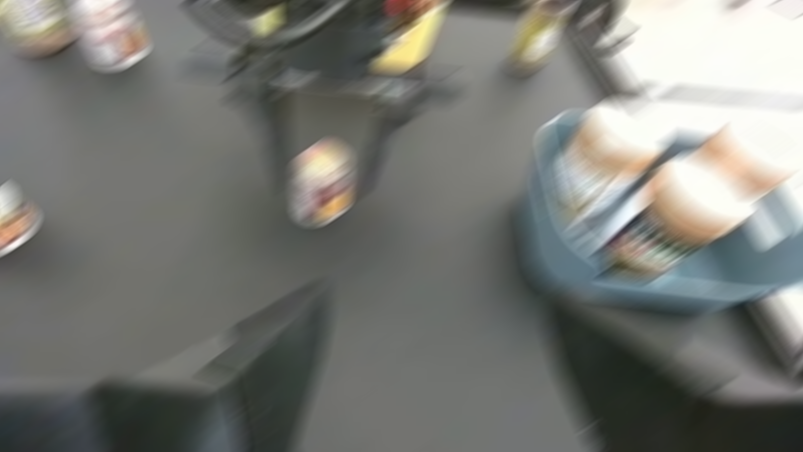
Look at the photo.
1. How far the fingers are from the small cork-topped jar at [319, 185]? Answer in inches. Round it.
8
